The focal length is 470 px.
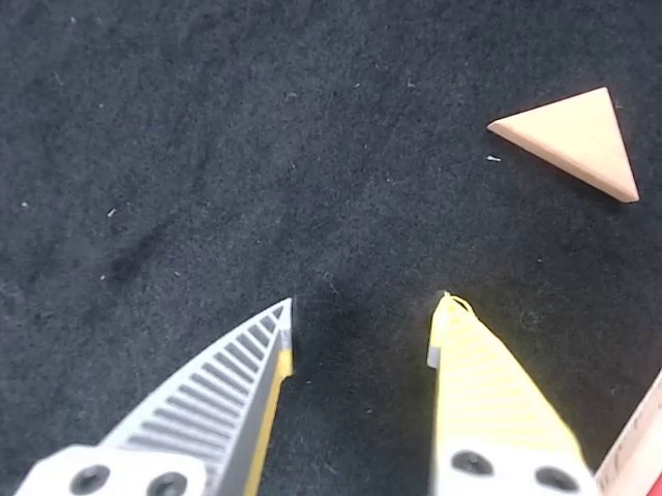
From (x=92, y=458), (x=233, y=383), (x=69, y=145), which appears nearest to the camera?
(x=92, y=458)

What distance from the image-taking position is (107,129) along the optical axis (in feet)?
0.46

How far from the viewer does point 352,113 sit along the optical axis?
5.57 inches

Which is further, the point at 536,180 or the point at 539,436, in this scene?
the point at 536,180

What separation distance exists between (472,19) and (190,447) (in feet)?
0.45

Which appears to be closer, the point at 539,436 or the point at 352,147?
the point at 539,436

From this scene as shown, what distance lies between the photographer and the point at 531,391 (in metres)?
0.10

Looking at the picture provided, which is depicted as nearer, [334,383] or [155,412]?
[155,412]

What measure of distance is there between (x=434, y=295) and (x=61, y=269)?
0.364 feet

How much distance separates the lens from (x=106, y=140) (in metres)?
0.14

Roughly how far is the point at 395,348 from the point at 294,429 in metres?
0.04

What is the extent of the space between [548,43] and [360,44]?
0.188 feet

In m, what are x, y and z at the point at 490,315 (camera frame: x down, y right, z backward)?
(0.022, 0.052, -0.143)

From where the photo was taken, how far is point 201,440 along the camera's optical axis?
0.08 m

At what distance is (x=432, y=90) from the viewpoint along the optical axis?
0.14 meters

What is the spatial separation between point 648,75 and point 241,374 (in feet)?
0.49

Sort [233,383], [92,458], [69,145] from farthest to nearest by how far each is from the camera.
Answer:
[69,145]
[233,383]
[92,458]

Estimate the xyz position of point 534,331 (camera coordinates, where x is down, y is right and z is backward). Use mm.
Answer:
(27, 65, -143)

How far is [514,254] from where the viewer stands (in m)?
0.14

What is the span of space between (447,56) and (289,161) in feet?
0.19

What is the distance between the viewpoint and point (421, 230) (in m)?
0.14

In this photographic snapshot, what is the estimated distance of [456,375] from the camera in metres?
0.11

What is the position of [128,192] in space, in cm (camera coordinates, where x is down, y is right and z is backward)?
(-1.5, -5.6, -13.9)
